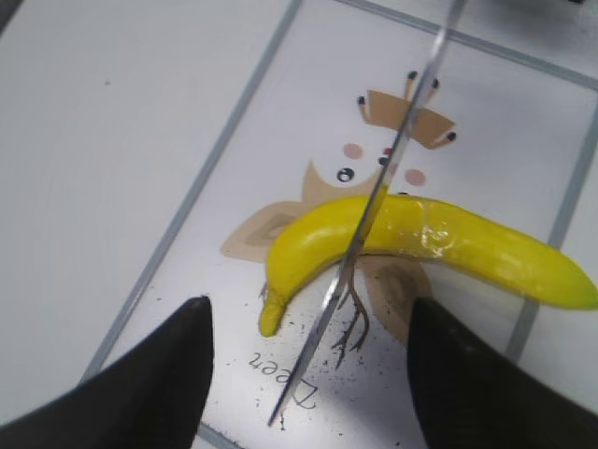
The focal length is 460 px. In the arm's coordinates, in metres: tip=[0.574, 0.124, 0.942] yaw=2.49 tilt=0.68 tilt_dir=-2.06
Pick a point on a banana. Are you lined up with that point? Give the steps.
Banana: at (418, 228)
Going straight down, the gripper lands at: (339, 349)
Offset right in the picture: about 0.045 m
Offset up in the picture: about 0.062 m
Picture right, in the arm's axes = (cos(yaw), sin(yaw)) = (cos(2.49), sin(2.49)) = (-0.795, 0.606)
Picture up, in the arm's axes = (-sin(yaw), cos(yaw)) = (-0.606, -0.795)
Move = offset right * picture right + offset up * picture up = 0.045 * (-0.795, 0.606) + 0.062 * (-0.606, -0.795) = (-0.073, -0.022) m
New position = tip + move = (0.574, 0.124) + (-0.073, -0.022) = (0.501, 0.102) m
Distance to move = sqrt((-0.073)^2 + (-0.022)^2) = 0.076 m
Lined up (within 0.02 m)? 0.076 >= 0.02, so no
